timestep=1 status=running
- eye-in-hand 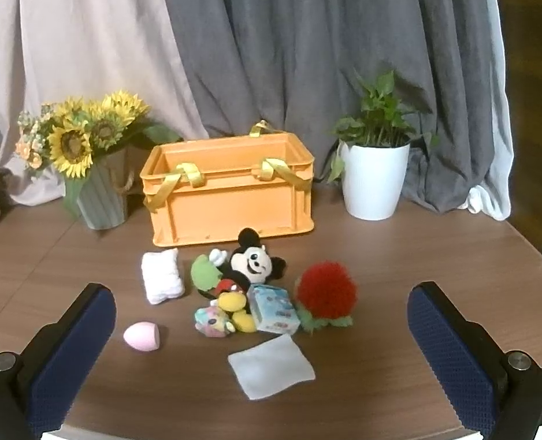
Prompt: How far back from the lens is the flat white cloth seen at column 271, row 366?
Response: 38.7 cm

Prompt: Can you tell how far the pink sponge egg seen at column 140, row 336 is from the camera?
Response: 39.7 cm

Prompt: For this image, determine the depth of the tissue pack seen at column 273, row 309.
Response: 42.8 cm

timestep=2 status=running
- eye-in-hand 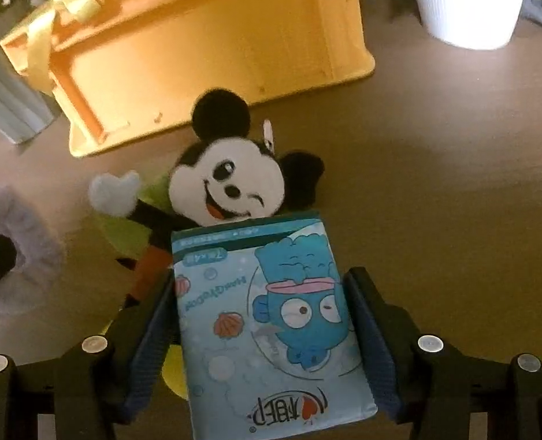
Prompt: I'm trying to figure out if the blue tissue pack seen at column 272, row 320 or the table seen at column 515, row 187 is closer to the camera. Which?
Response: the blue tissue pack

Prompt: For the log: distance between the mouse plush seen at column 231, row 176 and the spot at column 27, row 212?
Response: 10.9 cm

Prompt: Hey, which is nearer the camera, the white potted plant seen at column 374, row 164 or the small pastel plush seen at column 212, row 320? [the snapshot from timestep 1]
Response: the small pastel plush

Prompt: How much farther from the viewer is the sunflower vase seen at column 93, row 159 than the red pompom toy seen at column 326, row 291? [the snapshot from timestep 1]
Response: 14.8 cm

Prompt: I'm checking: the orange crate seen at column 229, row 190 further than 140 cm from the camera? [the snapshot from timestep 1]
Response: no

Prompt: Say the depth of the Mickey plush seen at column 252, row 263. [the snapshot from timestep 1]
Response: 49.5 cm

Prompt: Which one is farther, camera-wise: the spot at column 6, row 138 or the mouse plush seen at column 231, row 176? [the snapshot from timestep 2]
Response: the spot at column 6, row 138

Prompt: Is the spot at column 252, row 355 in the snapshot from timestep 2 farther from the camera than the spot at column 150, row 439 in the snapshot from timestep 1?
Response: no

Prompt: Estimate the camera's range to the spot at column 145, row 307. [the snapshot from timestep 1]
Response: 48.2 cm

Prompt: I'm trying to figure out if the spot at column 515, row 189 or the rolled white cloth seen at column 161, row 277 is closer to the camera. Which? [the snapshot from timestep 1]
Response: the rolled white cloth seen at column 161, row 277

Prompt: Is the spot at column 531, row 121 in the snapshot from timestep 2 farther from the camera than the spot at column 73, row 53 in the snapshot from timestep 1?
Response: no

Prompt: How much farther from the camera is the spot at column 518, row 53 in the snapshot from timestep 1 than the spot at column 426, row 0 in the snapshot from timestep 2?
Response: 22.6 cm

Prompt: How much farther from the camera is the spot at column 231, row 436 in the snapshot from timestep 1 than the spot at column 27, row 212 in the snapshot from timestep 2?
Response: 15.9 cm

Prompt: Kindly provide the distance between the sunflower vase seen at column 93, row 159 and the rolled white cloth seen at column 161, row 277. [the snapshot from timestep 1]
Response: 27.3 cm

